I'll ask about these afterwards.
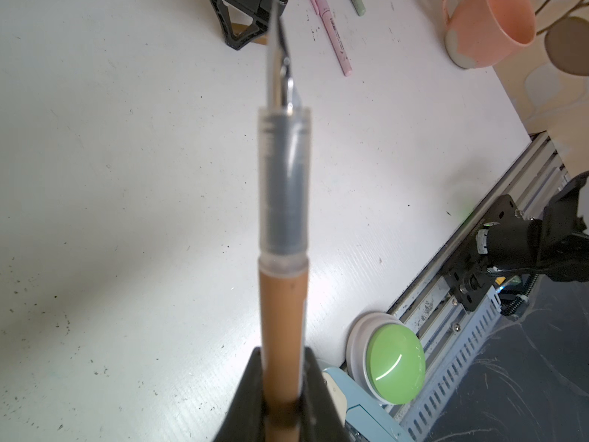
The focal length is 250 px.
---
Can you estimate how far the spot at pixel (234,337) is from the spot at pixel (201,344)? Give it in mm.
30 millimetres
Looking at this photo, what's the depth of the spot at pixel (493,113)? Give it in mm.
454 millimetres
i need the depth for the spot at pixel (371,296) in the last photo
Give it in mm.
303 millimetres
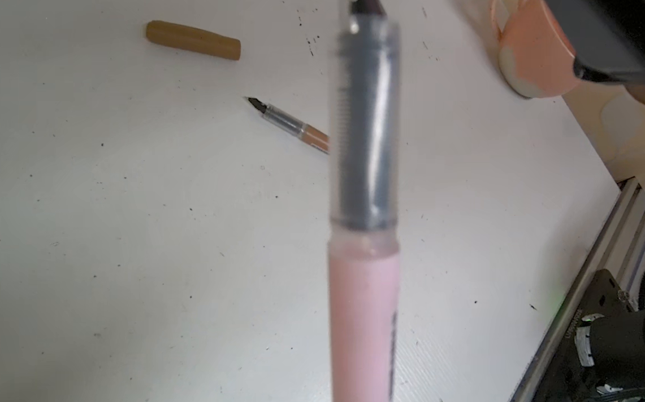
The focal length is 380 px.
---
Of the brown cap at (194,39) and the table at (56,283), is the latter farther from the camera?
nope
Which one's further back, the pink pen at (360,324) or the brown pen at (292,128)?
the brown pen
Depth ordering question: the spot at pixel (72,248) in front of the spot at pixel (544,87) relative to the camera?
yep
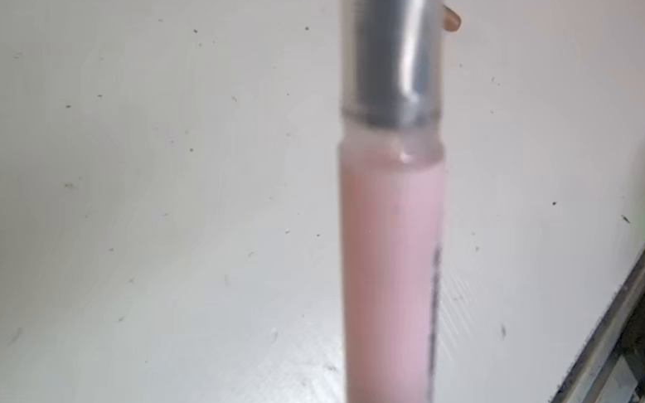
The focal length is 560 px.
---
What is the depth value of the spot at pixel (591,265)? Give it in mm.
345 millimetres
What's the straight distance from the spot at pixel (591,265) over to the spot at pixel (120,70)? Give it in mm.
293 millimetres
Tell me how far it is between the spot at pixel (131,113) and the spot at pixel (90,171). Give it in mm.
26 millimetres
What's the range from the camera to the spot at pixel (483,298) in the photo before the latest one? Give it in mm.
310 millimetres
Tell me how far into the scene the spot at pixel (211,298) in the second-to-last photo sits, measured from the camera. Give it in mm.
224 millimetres
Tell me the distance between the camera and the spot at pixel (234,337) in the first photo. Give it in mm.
236 millimetres
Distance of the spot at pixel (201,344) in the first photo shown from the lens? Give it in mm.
224 millimetres
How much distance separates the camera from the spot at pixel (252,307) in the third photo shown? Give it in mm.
240 millimetres
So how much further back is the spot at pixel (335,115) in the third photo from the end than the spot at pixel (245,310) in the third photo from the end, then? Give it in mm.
75 millimetres
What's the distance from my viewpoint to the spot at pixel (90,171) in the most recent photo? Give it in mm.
219 millimetres
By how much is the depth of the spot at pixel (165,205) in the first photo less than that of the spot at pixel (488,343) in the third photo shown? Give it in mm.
68 millimetres
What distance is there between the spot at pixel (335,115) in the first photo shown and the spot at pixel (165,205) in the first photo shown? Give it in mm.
225 millimetres
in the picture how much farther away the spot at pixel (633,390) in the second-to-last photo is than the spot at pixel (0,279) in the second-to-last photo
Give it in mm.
94 millimetres
